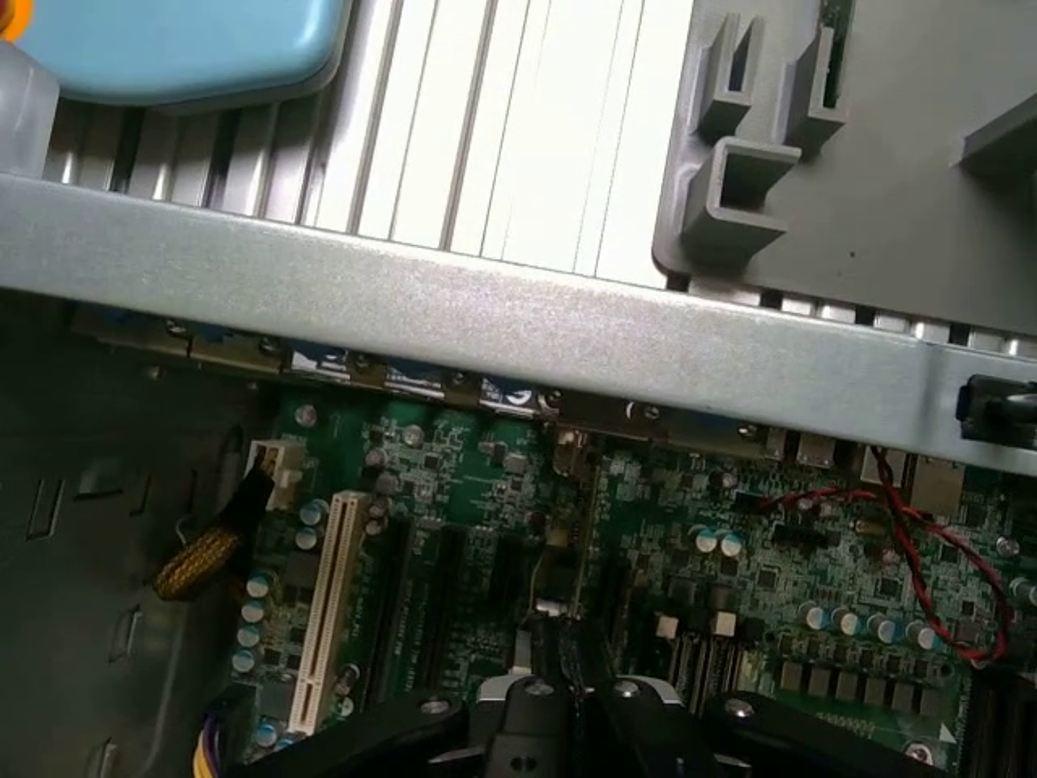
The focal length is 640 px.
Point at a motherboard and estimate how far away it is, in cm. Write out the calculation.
Location: (426, 527)
Edge pixels: (252, 574), (911, 586)
Size in pixels = √((911 − 252)² + (586 − 574)²) = 659 px
Physical size ≈ 24.8 cm
Depth = focal length × physical size / size in pixels = 640 × 24.8 / 659 = 24.1 cm
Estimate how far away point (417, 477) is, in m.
0.242
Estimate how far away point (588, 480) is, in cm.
23.9
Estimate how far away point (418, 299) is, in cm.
9.3
